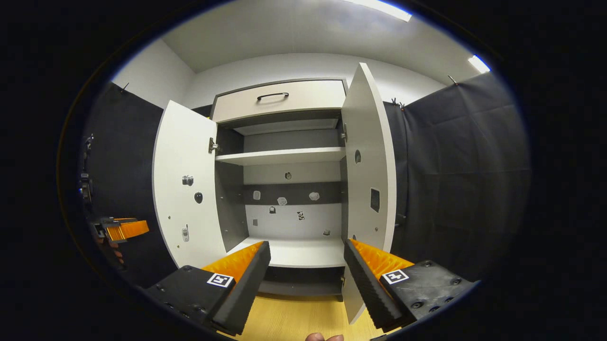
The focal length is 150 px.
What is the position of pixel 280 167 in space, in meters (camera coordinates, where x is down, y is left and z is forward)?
(-0.070, 0.103, 0.631)

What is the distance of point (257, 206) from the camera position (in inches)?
25.53

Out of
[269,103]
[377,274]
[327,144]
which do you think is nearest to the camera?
[377,274]

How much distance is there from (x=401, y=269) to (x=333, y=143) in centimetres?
60.8

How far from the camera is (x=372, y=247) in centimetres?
10.9

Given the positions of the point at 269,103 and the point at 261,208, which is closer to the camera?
the point at 269,103

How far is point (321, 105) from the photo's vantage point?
1.211 feet

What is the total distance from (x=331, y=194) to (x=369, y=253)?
528mm

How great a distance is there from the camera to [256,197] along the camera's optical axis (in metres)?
0.65

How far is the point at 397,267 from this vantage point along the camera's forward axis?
67 mm

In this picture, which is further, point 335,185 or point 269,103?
point 335,185

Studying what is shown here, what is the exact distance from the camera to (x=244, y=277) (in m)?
0.07

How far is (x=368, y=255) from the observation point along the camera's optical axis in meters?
0.10

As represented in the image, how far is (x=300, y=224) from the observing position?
0.64m

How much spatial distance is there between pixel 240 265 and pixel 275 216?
1.887 feet

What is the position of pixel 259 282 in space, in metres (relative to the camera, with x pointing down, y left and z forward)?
(0.095, 0.037, 0.084)

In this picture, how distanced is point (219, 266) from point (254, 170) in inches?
23.61

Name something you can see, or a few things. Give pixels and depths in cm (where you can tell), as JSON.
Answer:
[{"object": "pale wooden floor", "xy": [294, 317]}, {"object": "closed drawer", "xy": [280, 102], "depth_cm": 37.5}]
